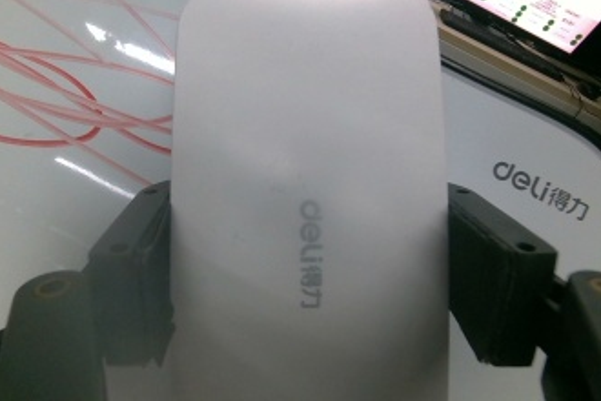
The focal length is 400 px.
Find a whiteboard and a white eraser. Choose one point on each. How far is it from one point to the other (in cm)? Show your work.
Whiteboard: at (509, 146), depth ≈ 12.6 cm
White eraser: at (308, 190), depth ≈ 8.4 cm
Difference across the image ≈ 7.0 cm
Depth difference = 12.6 - 8.4 = 4.2 cm
Distance = √(difference across the image² + depth difference²) = √(7.0² + 4.2²) = 8.2 cm
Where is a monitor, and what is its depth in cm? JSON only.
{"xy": [536, 6], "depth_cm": 125.9}
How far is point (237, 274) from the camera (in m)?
0.084
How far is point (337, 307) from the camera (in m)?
0.083
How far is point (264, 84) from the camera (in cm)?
8.7
